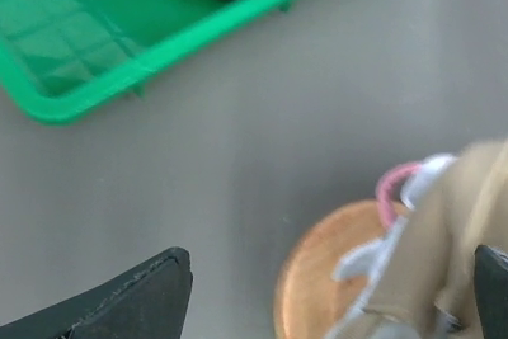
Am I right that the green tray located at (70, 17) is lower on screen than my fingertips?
no
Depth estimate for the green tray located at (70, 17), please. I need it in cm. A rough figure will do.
31
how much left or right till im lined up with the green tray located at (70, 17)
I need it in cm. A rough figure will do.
left by 17
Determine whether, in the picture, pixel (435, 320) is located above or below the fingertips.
below
